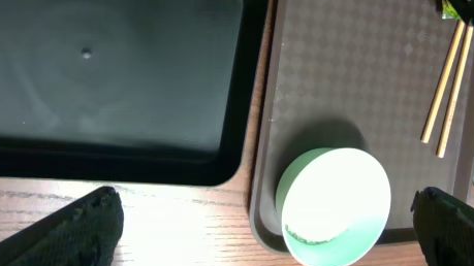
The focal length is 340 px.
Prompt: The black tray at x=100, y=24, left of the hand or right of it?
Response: left

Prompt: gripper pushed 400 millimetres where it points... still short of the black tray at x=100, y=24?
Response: No

